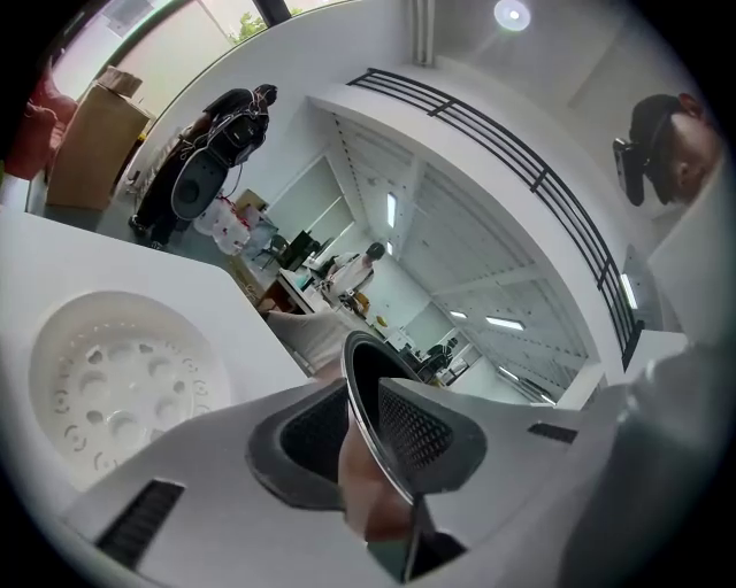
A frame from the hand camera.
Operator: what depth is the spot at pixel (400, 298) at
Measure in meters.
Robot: About 5.190 meters from the camera.
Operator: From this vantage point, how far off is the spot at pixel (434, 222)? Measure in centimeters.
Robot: 290.1 centimeters, roughly.
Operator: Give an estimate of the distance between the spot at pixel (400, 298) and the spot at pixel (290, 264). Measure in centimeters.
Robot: 325.3 centimeters or so.
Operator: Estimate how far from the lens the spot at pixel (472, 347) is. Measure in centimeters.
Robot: Roughly 482.2 centimeters.
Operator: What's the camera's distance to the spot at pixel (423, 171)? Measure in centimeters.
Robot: The depth is 197.3 centimeters.
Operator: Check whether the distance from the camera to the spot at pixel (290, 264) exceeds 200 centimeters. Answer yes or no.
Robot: yes
